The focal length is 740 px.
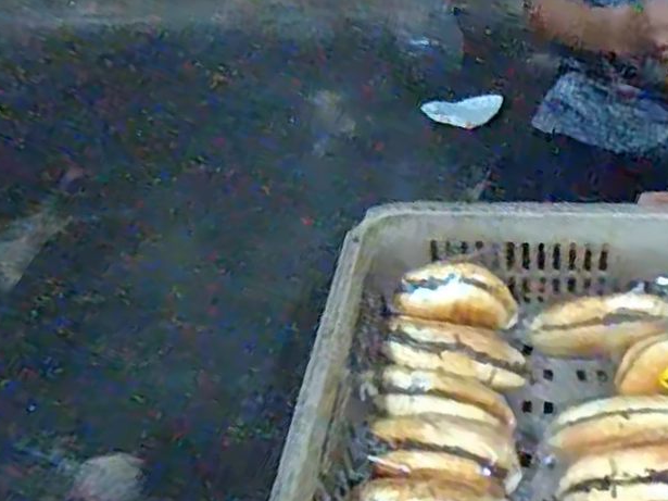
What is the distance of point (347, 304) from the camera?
2.266ft

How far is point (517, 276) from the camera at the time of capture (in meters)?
0.758

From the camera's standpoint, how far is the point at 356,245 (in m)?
0.725

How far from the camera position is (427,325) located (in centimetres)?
71.6

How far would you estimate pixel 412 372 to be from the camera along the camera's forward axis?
682 millimetres

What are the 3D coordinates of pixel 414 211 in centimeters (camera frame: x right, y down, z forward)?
(8.3, -4.0, 74.9)

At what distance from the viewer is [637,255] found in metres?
0.730

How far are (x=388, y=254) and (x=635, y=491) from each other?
0.309 meters

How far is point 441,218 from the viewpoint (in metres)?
0.743

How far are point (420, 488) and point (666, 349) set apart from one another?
0.856ft

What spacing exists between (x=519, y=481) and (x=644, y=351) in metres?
0.162

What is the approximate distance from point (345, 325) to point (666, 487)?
293mm

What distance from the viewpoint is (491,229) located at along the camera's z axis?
74.2cm

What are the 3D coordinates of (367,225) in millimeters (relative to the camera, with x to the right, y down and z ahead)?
(35, -26, 739)

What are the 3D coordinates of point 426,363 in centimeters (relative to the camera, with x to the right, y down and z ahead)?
(8.7, 10.1, 69.8)

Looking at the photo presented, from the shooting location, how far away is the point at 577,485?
62.6 centimetres
